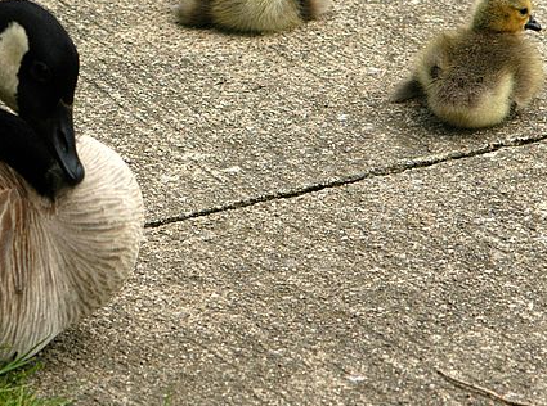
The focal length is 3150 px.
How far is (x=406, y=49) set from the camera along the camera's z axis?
1079 cm

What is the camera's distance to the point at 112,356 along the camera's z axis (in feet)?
26.0

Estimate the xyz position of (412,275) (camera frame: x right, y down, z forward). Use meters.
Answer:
(0.37, 0.19, 8.45)

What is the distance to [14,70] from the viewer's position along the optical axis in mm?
7565

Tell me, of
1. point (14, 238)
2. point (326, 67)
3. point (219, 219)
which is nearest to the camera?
point (14, 238)

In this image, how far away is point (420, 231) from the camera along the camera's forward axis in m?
8.82

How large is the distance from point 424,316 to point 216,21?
322 cm

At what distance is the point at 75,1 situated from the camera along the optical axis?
11450 millimetres

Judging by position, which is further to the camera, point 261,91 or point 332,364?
point 261,91

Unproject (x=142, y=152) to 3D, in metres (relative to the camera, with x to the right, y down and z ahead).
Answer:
(-0.40, -0.16, 9.69)

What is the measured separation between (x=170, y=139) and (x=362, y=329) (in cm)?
198

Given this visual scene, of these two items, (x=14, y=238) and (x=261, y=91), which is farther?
(x=261, y=91)

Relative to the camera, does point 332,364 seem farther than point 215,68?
No

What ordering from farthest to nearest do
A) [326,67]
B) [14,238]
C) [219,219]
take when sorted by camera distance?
[326,67] → [219,219] → [14,238]

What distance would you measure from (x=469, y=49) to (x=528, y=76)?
0.22 m

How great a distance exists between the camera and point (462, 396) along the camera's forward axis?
748 cm

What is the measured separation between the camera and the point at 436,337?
7932 mm

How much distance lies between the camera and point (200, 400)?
24.7 feet

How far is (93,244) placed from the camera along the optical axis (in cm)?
777

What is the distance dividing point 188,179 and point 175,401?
202 centimetres

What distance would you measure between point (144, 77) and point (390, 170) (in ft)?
4.55

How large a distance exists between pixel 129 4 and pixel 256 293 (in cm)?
325

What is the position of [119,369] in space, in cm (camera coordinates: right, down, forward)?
(-38, 41, 780)
